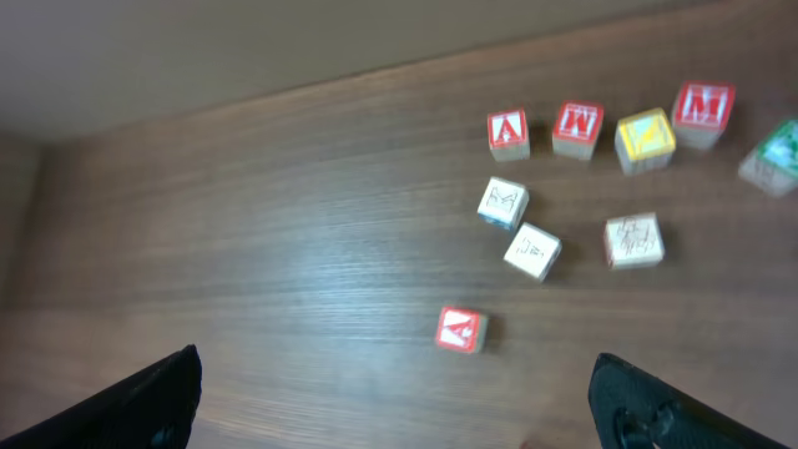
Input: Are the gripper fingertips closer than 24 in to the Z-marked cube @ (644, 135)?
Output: yes
